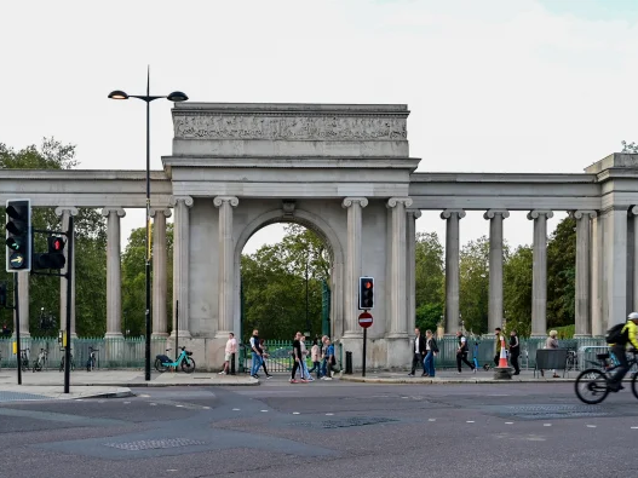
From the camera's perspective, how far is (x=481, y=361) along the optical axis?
138 feet

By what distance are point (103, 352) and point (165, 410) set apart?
2044 centimetres

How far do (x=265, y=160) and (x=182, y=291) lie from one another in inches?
216

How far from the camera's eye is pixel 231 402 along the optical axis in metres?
23.4

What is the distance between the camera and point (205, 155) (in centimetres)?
3905

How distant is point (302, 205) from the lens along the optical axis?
41.2 m

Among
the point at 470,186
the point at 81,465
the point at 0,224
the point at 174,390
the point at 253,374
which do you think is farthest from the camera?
the point at 0,224

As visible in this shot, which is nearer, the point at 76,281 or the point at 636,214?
the point at 636,214

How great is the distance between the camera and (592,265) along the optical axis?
4345 cm

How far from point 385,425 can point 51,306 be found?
51.0m

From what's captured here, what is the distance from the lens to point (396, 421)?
17.9m

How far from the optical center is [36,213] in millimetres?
61883

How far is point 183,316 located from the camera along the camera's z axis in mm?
39315

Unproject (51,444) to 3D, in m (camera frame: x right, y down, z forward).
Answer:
(-3.54, 2.73, 14.67)

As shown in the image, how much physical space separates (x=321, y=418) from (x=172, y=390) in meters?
10.9

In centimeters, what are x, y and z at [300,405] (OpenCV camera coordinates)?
(-36, 325, 2180)

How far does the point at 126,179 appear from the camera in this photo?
41208 mm

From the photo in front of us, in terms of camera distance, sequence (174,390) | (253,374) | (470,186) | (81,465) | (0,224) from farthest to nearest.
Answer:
(0,224)
(470,186)
(253,374)
(174,390)
(81,465)

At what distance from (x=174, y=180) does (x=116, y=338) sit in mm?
6293

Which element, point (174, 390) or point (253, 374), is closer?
point (174, 390)

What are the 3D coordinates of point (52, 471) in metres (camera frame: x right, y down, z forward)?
(-2.96, 2.58, 12.29)

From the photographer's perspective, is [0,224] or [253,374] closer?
[253,374]

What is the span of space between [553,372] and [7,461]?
26923 mm
